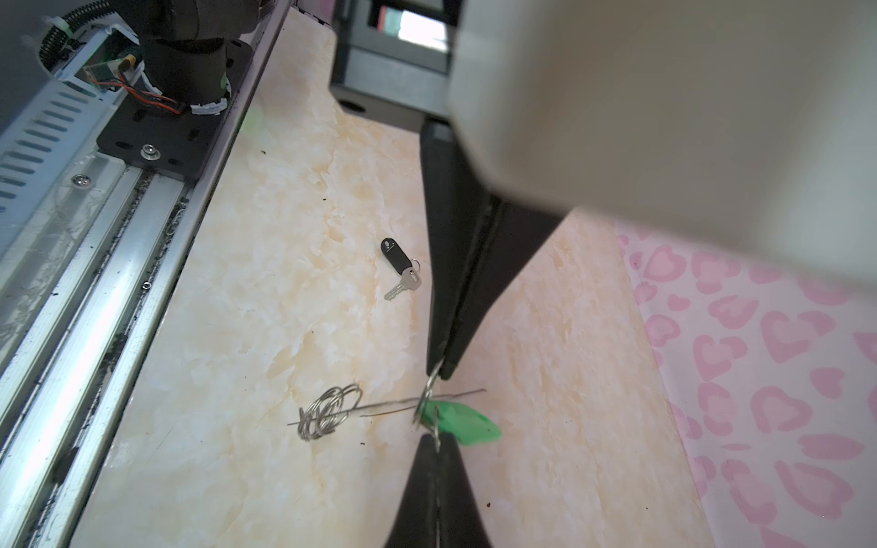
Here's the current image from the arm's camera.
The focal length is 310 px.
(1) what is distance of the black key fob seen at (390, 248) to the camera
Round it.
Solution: 14in.
